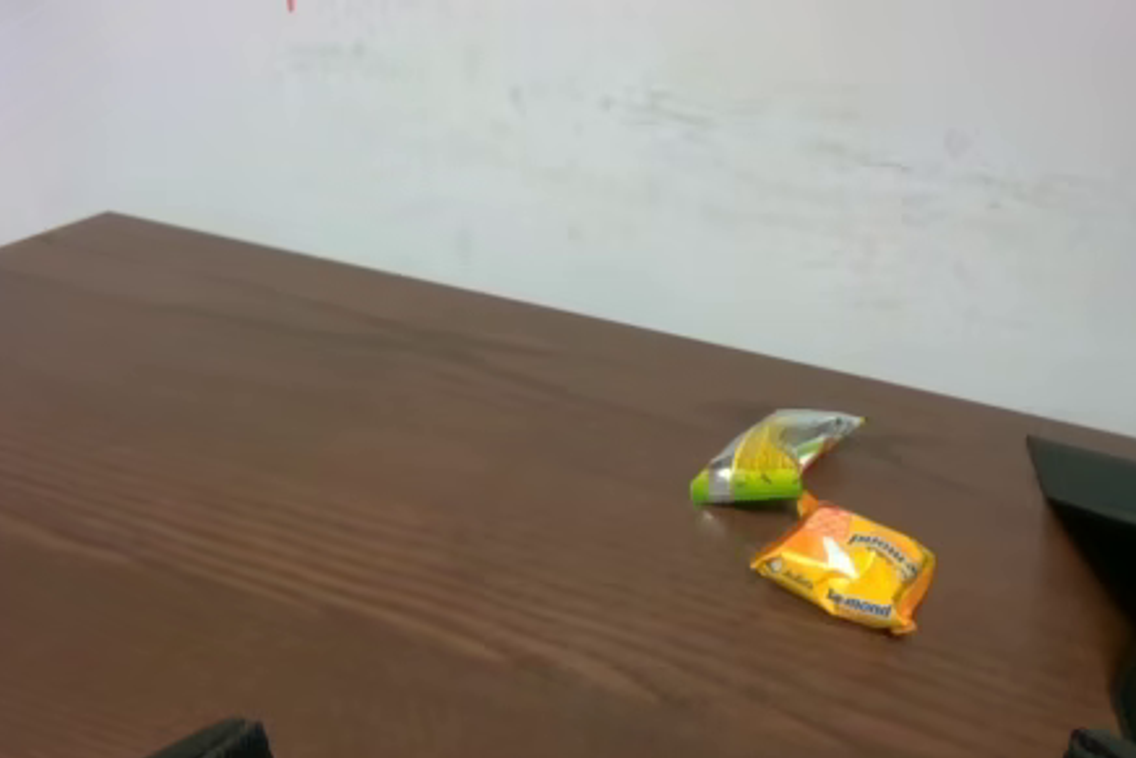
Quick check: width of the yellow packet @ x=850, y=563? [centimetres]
About 6.6 centimetres.
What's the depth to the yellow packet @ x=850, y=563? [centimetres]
About 38.0 centimetres.
